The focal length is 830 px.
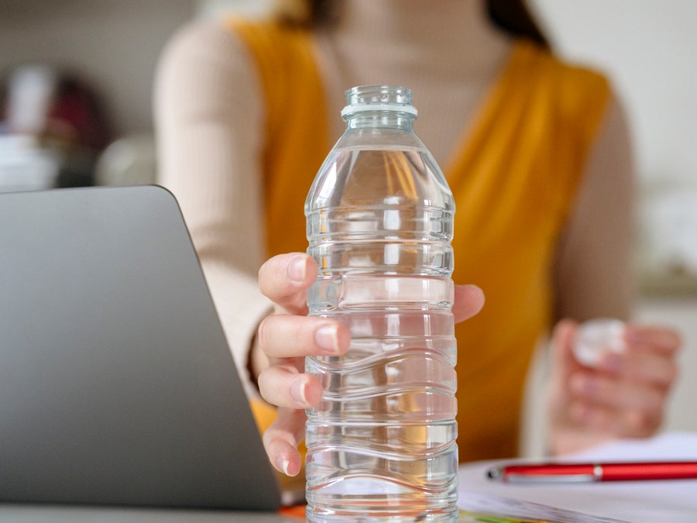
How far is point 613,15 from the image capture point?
2.41 m

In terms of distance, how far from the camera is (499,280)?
116 cm

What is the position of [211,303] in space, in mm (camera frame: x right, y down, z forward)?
(-70, 21, 423)

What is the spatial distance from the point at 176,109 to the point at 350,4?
1.15 feet

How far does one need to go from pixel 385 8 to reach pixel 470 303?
0.81 m

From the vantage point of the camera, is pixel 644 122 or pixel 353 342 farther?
pixel 644 122

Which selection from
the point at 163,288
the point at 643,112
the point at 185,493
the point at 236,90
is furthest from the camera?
the point at 643,112

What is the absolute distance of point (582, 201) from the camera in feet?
4.17

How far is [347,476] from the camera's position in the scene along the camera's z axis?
0.49 meters

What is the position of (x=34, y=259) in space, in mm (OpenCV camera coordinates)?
(-166, -1, 435)

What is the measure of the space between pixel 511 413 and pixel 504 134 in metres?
0.40

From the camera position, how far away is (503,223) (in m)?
1.18

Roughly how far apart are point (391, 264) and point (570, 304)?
82 centimetres

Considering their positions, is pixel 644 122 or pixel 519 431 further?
pixel 644 122

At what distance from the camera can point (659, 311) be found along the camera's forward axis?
2.00m

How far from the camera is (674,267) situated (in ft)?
6.87

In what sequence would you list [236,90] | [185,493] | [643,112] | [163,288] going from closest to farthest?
[163,288] < [185,493] < [236,90] < [643,112]

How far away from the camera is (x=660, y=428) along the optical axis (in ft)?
3.12

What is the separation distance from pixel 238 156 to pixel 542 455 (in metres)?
0.61

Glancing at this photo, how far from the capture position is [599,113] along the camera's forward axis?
1.26 m

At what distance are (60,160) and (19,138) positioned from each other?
0.10m

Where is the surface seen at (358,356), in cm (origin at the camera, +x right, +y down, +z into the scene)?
(1, 6, 50)
